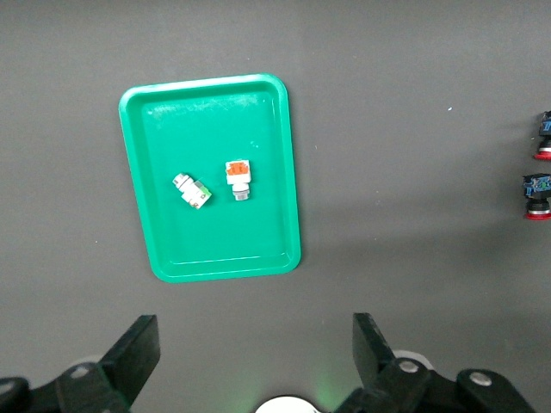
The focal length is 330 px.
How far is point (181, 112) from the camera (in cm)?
54.3
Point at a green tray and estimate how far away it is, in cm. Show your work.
Location: (192, 126)
Edges: (200, 80), (221, 278)
Apparent span = √((221 - 200)² + (278 - 80)²) = 199 px
Physical span ≈ 32.9 cm
Depth = focal length × physical span / apparent span = 330 × 32.9 / 199 = 54.6 cm
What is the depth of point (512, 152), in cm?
56.1
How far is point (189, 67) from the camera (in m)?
0.526
